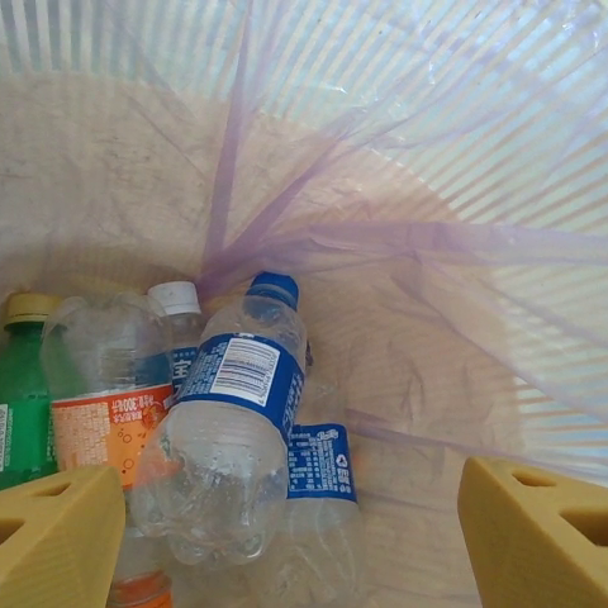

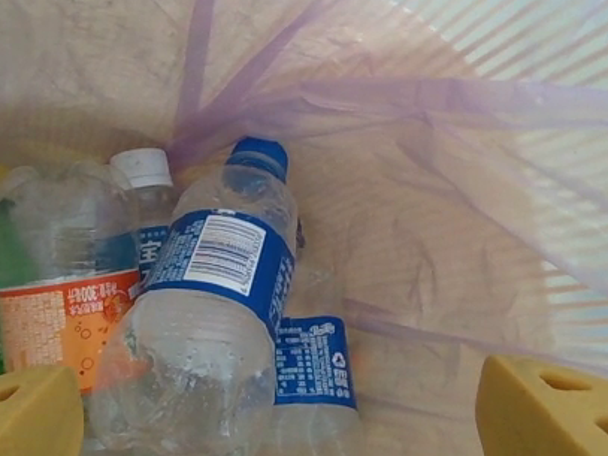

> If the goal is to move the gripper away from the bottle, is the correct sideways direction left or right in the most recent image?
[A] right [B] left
[A]
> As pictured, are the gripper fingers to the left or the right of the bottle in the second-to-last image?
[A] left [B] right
[B]
